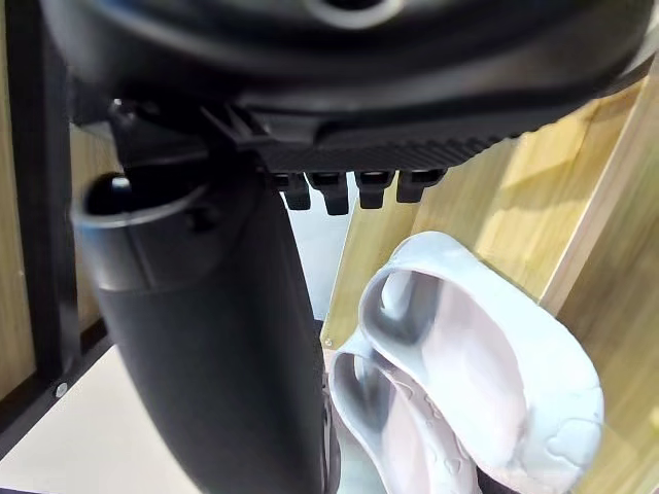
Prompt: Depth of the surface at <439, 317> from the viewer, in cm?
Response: 19.5 cm

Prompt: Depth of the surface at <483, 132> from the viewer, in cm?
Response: 5.8 cm

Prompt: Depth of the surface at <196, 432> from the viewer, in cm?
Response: 6.1 cm

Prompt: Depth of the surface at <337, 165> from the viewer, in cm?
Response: 7.2 cm

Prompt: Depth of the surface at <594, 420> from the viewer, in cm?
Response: 12.0 cm

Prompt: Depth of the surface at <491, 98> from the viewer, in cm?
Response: 4.9 cm

